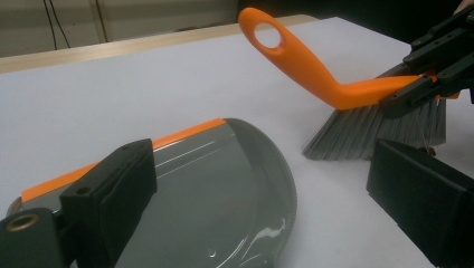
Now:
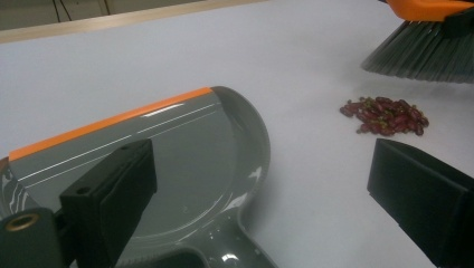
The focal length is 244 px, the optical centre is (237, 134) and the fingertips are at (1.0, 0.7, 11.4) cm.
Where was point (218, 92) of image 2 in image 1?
[231, 123]
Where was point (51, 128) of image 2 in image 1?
[64, 164]
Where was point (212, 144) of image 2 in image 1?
[231, 179]
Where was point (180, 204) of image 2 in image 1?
[205, 246]
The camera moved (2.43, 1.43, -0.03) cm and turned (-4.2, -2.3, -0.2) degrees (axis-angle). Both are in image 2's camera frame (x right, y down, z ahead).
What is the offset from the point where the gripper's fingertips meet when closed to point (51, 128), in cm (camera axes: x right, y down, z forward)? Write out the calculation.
Same point in image 1: (64, 164)
Lens distortion: small
Corrected for the turn = (64, 164) rotated by (4.2, 2.3, 0.2) degrees = (79, 145)
Parallax in x = 79 - 51 = 28 px
Pixels from centre = 79 - 237 = -158 px
Depth = (focal length * move right - pixels from centre * move ahead) / parallax = (244 * 2.43 - (-158) * (-0.03)) / 28 = (592.92 - 4.74) / 28 = 588.18 / 28 = 21.0 cm
Right of the camera: about -16.2 cm
Down from the camera: about -0.5 cm
Offset = (right, down, depth) - fingertips = (-16.2, -0.5, 21.0) - (1.0, 0.7, 11.4) = (-17.2, -1.2, 9.6) cm
Between the fingers? no
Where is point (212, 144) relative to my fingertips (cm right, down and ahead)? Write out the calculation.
Same point in image 1: (231, 179)
Lens distortion: small
Corrected for the turn = (231, 179) rotated by (4.2, 2.3, 0.2) degrees = (241, 161)
Parallax in x = 241 - 212 = 29 px
Pixels from centre = 241 - 237 = 4 px
Depth = (focal length * move right - pixels from centre * move ahead) / parallax = (244 * 2.43 - 4 * (-0.03)) / 29 = (592.92 - (-0.12)) / 29 = 593.04 / 29 = 20.4 cm
Right of the camera = (x - centre x) * depth / focal length = (212 - 237) * 20.4 / 244 = -2.1 cm
Down from the camera = (y - centre y) * depth / focal length = (144 - 134) * 20.4 / 244 = 0.8 cm
Offset = (right, down, depth) - fingertips = (-2.1, 0.8, 20.4) - (1.0, 0.7, 11.4) = (-3.1, 0.1, 9.0) cm
Between the fingers? no
